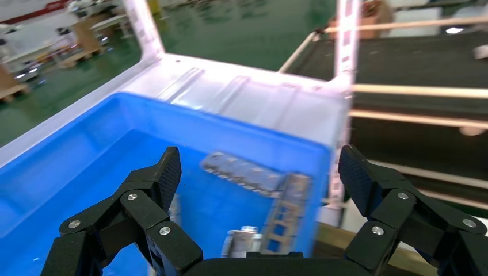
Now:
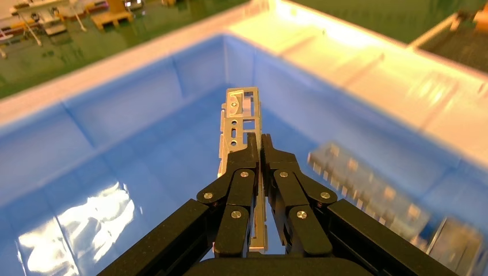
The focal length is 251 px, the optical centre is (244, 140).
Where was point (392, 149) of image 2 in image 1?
[247, 142]
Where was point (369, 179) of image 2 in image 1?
[243, 167]
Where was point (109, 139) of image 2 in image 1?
[36, 203]
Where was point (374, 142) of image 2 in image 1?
[238, 141]
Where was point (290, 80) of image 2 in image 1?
[175, 116]
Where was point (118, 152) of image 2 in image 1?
[48, 211]
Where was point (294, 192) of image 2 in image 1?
on the gripper
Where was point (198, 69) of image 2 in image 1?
[104, 126]
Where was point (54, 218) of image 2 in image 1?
out of view
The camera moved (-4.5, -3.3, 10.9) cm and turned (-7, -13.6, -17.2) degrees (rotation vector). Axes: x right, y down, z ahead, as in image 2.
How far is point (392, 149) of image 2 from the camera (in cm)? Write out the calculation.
Match in image 1: (247, 142)
Lens distortion: small
Without the rotation = (247, 142) rotated by (7, 13.6, 17.2) degrees = (311, 121)
Shift in x = 311 − 392 = -81 px
Pixels from centre = 311 − 244 = 67 px
Depth = (focal length × move right − pixels from centre × move ahead) / shift = (251 × (-4.5) − 67 × 10.9) / (-81) = (-1129.5 − 730.3) / (-81) = -1859.8 / (-81) = 23.0 cm
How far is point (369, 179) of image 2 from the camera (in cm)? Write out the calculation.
Match in image 1: (243, 167)
Lens distortion: small
Without the rotation = (243, 167) rotated by (7, 13.6, 17.2) degrees = (299, 144)
Shift in x = 299 − 369 = -70 px
Pixels from centre = 299 − 244 = 55 px
Depth = (focal length × move right − pixels from centre × move ahead) / shift = (251 × (-4.5) − 55 × 10.9) / (-70) = (-1129.5 − 599.5) / (-70) = -1729 / (-70) = 24.7 cm
